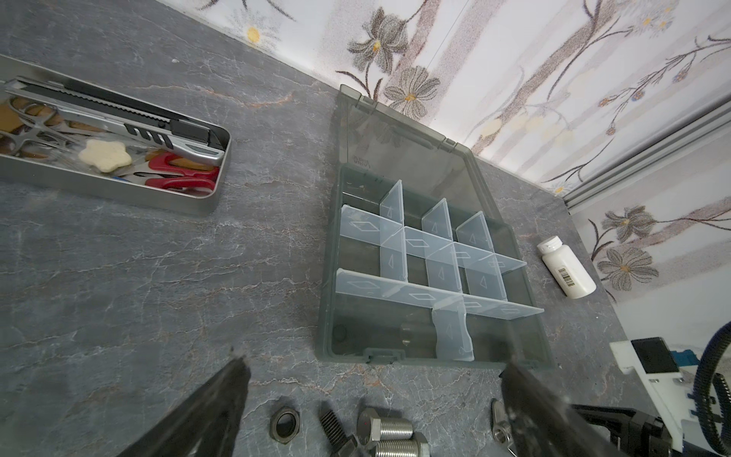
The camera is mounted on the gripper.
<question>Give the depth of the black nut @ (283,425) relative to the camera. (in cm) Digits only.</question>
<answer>19.9</answer>
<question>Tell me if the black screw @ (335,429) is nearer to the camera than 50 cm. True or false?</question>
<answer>true</answer>
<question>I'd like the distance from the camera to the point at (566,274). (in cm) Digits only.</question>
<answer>46.7</answer>
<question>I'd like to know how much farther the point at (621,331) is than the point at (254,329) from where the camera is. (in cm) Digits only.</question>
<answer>31.2</answer>
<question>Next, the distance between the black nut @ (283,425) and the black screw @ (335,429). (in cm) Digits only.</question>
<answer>4.0</answer>
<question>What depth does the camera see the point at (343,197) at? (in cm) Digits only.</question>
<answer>33.0</answer>
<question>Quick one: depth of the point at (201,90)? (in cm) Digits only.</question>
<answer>30.7</answer>
